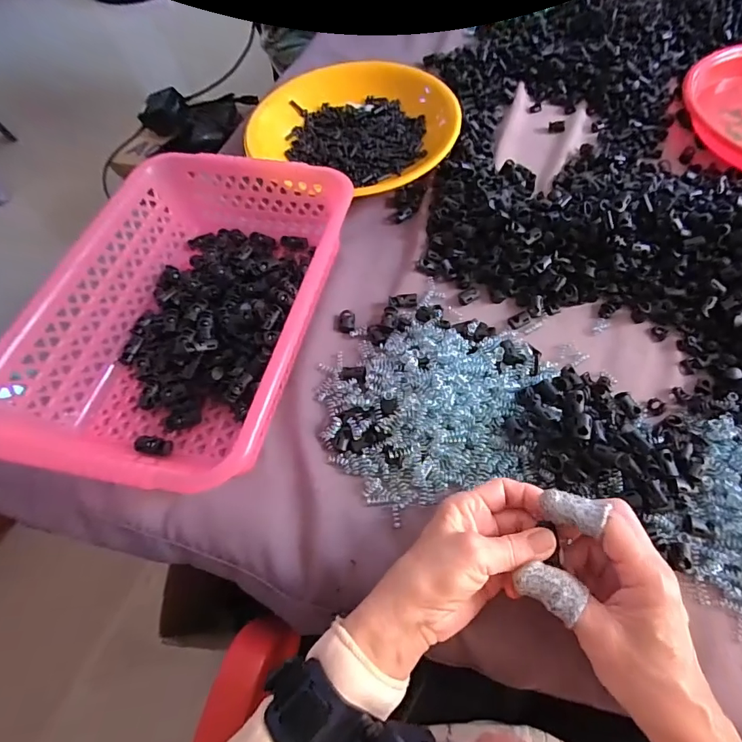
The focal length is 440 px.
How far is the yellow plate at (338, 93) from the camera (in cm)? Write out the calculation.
Edge pixels: (244, 129), (460, 128)
Real span ~ 26.2 cm
Span in pixels = sqrt((460 - 244)**2 + (129 - 128)**2) = 216 px
Depth = focal length * real span / span in pixels = 440 * 26.2 / 216 = 53.4 cm
